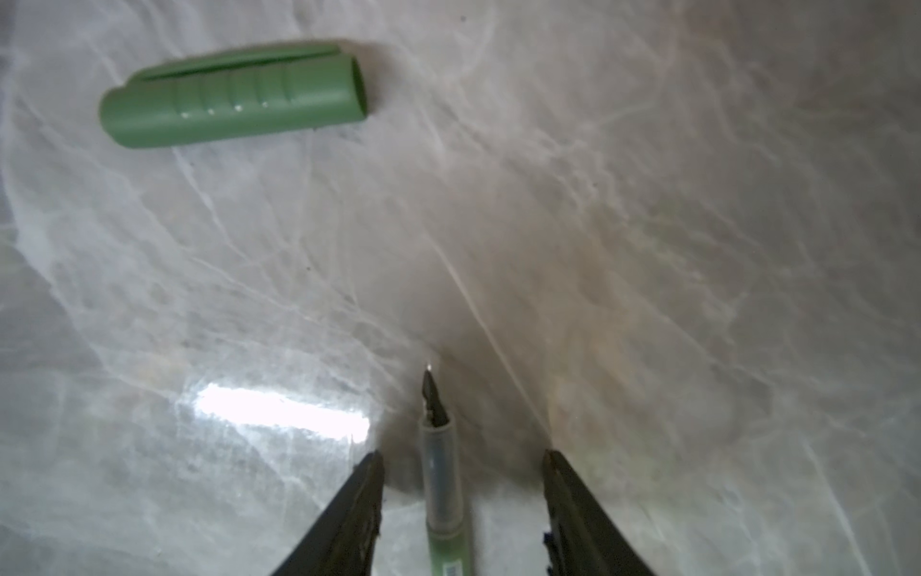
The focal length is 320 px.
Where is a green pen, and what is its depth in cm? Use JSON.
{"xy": [446, 522], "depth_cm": 9.0}
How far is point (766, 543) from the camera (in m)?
0.10
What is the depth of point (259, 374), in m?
0.09
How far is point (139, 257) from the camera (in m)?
0.09
